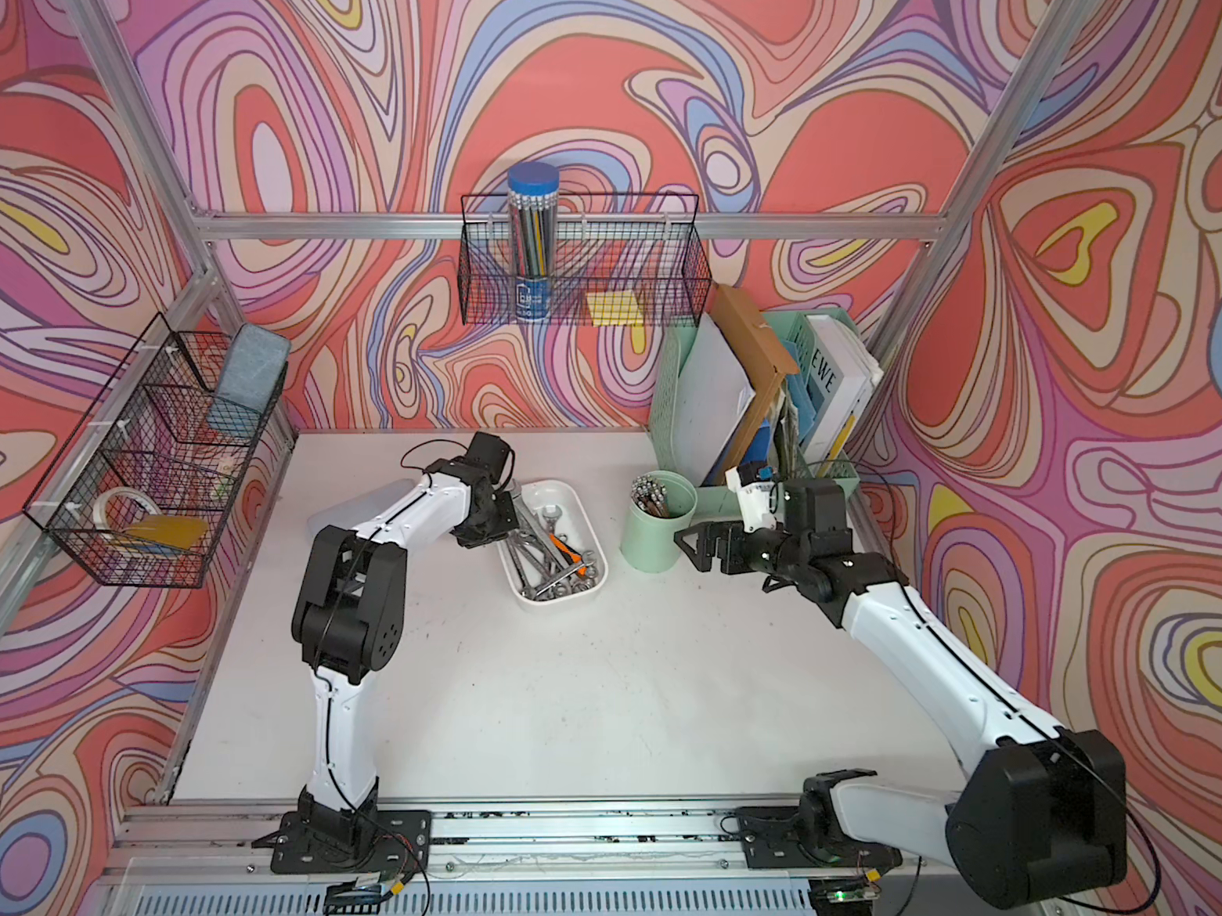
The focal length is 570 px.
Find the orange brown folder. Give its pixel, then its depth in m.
(766, 360), 0.855 m
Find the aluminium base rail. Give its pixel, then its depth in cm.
(684, 856), 74.0 cm
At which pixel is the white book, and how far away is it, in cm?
(856, 373), 94.6 cm
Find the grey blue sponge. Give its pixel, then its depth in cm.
(251, 378), 82.7 cm
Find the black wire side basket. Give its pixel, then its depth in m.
(166, 453), 0.819 m
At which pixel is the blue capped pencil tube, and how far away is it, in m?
(532, 223), 0.756 m
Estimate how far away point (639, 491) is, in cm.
90.2
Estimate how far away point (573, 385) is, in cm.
118.7
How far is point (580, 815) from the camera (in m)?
0.785
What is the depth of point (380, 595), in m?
0.542
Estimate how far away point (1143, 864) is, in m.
0.641
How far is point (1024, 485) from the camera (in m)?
0.783
